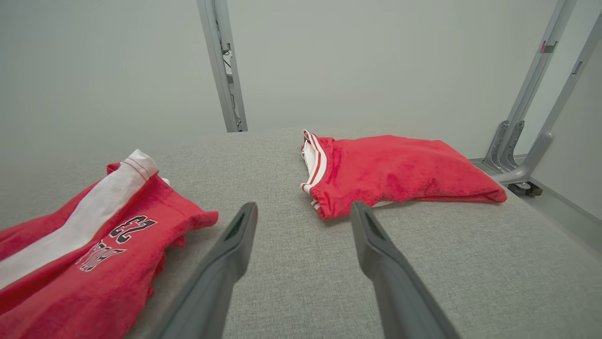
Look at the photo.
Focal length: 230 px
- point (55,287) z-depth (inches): 6
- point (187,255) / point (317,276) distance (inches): 5
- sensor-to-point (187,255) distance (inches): 8
